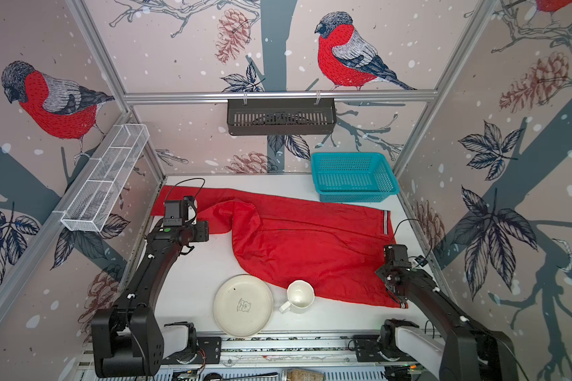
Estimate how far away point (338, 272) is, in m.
0.89
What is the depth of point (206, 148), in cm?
119.3
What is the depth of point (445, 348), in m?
0.44
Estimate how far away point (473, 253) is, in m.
0.79
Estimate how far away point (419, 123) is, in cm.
104.0
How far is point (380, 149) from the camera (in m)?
1.18
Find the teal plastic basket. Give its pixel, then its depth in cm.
(354, 176), 124.0 cm
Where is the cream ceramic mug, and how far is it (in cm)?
(301, 294), 81.7 cm
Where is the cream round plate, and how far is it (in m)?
(243, 306), 0.832 m
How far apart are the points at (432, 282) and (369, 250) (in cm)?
33.4
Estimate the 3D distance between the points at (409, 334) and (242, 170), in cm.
96.1
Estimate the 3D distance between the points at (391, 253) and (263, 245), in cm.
46.0
